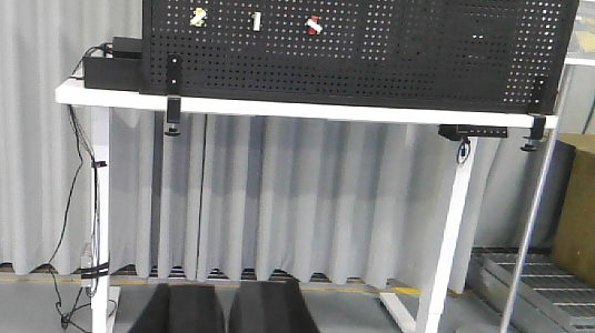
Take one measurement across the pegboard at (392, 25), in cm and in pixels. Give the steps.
Physical span ≈ 97.0 cm
Edge pixels: (144, 25), (571, 25)
Span in the image = 571 - 144 = 427 px
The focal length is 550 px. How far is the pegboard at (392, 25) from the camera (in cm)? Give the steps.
Depth = focal length × physical span / span in the image = 550 × 97.0 / 427 = 124.9 cm
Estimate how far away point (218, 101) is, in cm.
120.3
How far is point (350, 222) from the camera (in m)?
2.082
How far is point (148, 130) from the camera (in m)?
1.900
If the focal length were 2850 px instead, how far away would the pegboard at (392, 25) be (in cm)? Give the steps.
Depth = focal length × physical span / span in the image = 2850 × 97.0 / 427 = 647.4 cm
